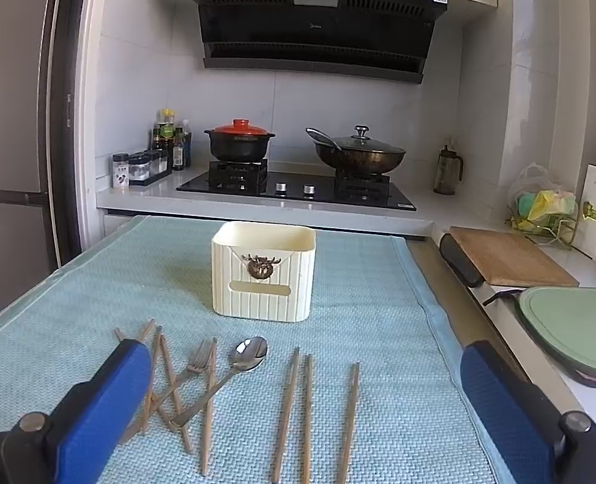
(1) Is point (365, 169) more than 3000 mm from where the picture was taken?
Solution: Nope
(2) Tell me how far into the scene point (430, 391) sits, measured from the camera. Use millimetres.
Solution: Roughly 444 mm
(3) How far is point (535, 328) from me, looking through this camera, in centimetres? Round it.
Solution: Roughly 45 cm
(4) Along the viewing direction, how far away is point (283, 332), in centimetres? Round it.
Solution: Roughly 57 cm
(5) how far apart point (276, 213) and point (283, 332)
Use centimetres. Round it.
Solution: Roughly 51 cm
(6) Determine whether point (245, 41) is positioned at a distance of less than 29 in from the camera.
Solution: Nope
